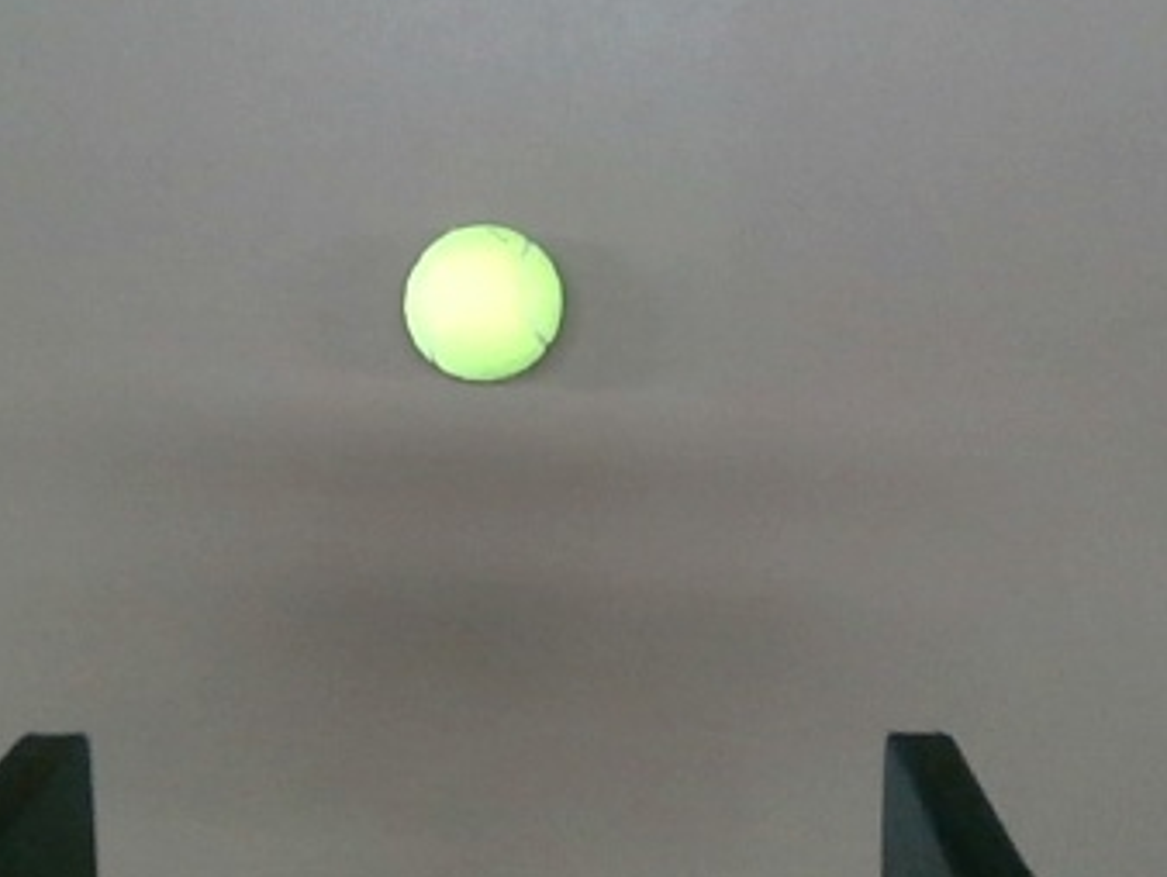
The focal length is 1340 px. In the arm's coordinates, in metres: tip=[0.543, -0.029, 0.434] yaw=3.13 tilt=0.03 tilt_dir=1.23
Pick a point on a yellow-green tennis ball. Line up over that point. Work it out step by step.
Yellow-green tennis ball: pixel (485, 302)
Going straight down, the gripper lands at: (563, 277)
Offset right in the image ≈ -0.032 m
Offset up in the image ≈ -0.003 m
Image right, in the arm's axes = (cos(yaw), sin(yaw)) = (cos(3.13), sin(3.13)) = (-1.000, 0.012)
Image up, in the arm's axes = (-sin(yaw), cos(yaw)) = (-0.012, -1.000)
Move = offset right * image right + offset up * image up = -0.032 * (-1.000, 0.012) + (-0.003) * (-0.012, -1.000) = (0.032, 0.003) m
Goal = tip + move = (0.543, -0.029) + (0.032, 0.003) = (0.575, -0.026) m
Distance to move = sqrt(0.032^2 + 0.003^2) = 0.032 m
Lined up before moving (within 0.02 m)? 0.032 >= 0.02, so no
